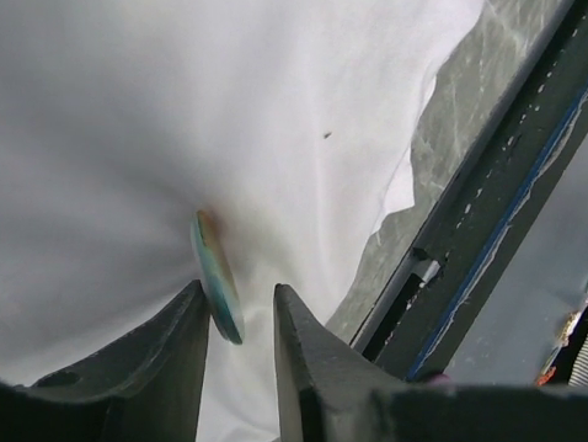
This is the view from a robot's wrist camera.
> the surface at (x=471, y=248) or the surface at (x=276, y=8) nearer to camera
surface at (x=276, y=8)
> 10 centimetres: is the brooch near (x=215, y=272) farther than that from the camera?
yes
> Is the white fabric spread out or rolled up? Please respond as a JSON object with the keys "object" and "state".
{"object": "white fabric", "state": "spread out"}
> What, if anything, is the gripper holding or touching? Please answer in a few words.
A thin, oval, teal and brown object
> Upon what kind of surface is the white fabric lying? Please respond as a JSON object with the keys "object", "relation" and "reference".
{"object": "white fabric", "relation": "on", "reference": "grey marbled surface"}
